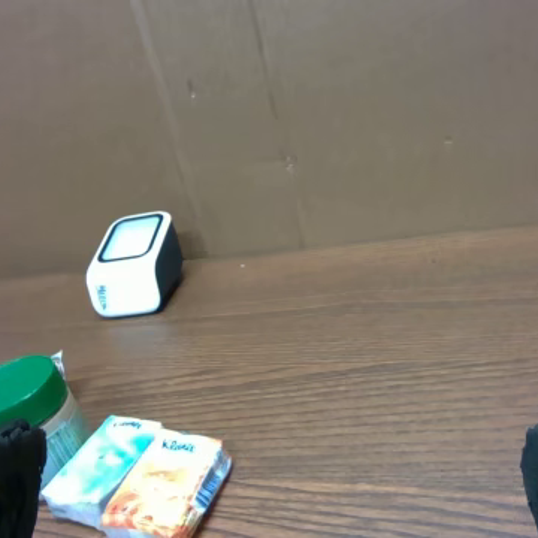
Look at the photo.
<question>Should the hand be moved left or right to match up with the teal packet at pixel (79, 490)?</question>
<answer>left</answer>
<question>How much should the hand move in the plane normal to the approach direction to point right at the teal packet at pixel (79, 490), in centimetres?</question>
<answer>13.8 centimeters left; 18.8 centimeters down</answer>
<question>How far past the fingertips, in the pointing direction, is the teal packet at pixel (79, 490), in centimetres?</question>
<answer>14.8 centimeters</answer>
